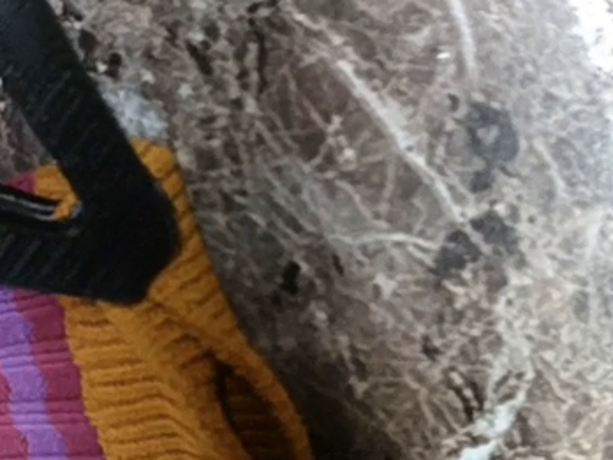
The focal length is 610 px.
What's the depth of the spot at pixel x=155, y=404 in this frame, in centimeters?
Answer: 9.8
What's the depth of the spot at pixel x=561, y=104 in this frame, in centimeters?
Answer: 8.3
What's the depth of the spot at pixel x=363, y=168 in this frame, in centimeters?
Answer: 9.1
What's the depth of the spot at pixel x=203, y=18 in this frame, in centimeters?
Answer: 9.3
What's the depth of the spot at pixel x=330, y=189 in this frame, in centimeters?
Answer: 9.3
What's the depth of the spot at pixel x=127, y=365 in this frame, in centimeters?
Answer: 9.7
